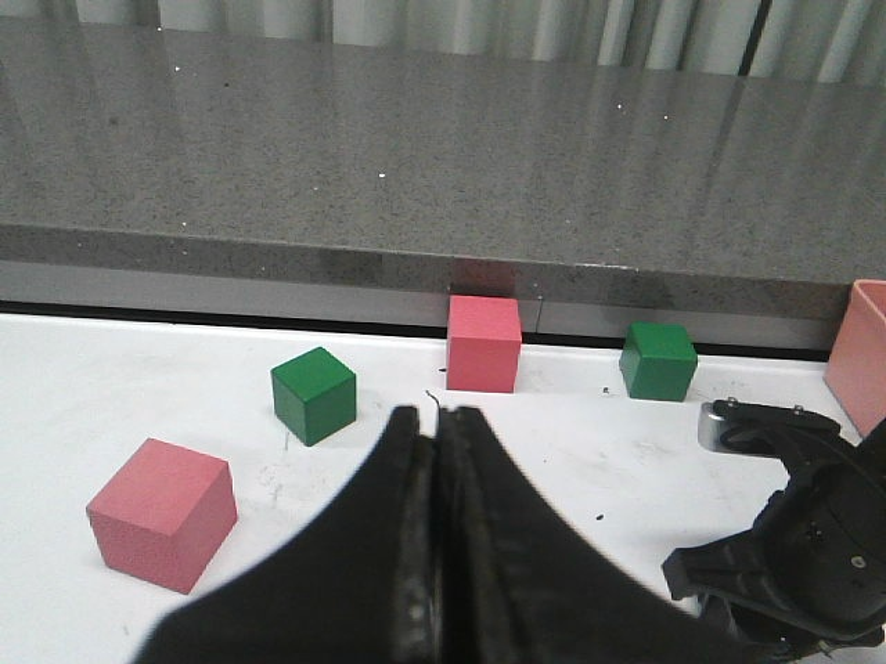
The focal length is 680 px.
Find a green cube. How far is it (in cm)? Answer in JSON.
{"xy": [314, 388], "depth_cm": 51.0}
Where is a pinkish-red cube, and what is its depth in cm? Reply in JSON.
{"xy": [164, 512], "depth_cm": 40.1}
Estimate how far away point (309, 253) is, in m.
0.59
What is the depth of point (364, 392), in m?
0.58
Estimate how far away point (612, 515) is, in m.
0.49
